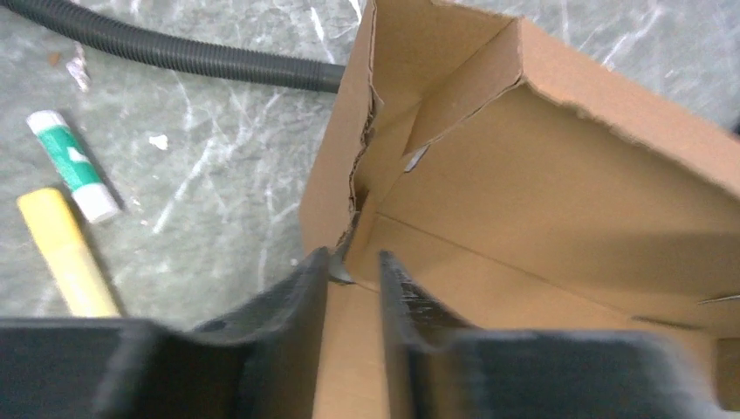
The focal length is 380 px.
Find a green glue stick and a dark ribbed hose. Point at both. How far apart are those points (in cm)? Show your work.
Green glue stick: pixel (91, 194), depth ≈ 25.0 cm
Dark ribbed hose: pixel (186, 56), depth ≈ 27.7 cm
Difference in the image plane ≈ 11.5 cm
Depth difference = 27.7 − 25.0 = 2.7 cm
Distance = √(difference in the image plane² + depth difference²) = √(11.5² + 2.7²) = 11.8 cm
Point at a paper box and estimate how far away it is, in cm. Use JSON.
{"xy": [543, 187], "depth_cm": 23.1}
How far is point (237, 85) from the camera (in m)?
0.30
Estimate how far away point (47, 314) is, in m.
0.25
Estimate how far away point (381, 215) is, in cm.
29.9
